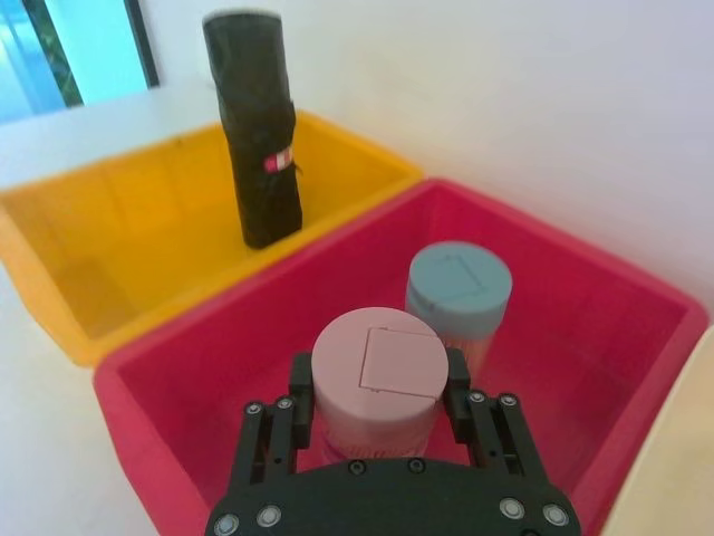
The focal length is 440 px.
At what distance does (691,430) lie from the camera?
8.59 inches

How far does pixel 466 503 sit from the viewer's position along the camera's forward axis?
9.9 centimetres

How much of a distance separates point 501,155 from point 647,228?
106 mm

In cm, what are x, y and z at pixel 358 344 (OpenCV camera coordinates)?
(0.0, 2.8, 16.3)

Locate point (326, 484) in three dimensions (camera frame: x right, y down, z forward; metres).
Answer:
(-0.008, 0.053, 0.107)

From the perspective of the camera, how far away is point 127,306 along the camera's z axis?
1.034ft

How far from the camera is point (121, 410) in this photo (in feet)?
0.588

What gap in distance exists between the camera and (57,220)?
32.4 cm

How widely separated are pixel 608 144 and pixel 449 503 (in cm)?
24.4

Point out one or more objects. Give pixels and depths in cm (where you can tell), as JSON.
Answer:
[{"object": "red bin", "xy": [625, 307]}, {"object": "pink jar", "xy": [379, 381], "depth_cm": 15.3}]

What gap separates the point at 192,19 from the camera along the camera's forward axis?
559 mm

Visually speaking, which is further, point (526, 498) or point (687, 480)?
point (687, 480)

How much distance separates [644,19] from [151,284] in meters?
0.350

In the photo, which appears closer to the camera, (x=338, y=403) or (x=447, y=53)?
(x=338, y=403)

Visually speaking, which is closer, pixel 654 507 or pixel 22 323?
pixel 654 507

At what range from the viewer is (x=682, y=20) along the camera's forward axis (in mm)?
212

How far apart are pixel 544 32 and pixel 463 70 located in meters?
0.061

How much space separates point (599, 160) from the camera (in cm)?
27.1
